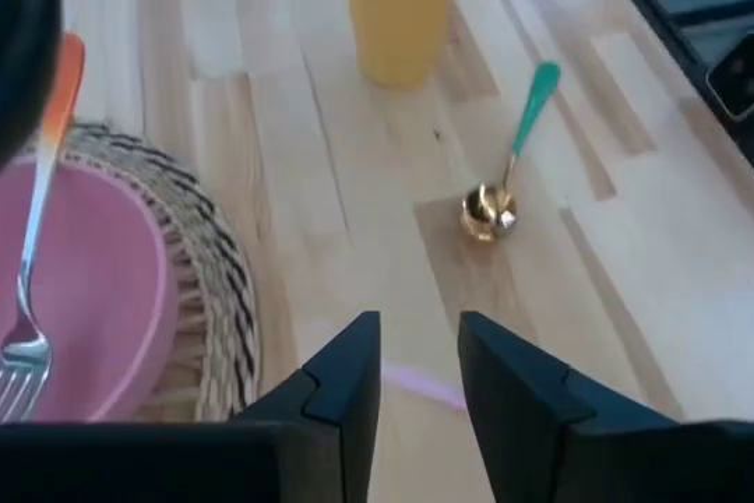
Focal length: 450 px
If the arm jogs its gripper a bit to the right in the camera image, does that move it toward or away from the spoon at (x=488, y=203)? Format: JSON
Answer: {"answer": "toward"}
Does hugging the right side of the frame give more or less clearance from the fork at (x=20, y=376) than hugging the left side? Format: JSON
Answer: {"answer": "more"}
Measuring x from the photo's centre, increasing to the right, is the fork at (x=20, y=376)'s horizontal error negative or positive? Format: JSON
Answer: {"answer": "negative"}
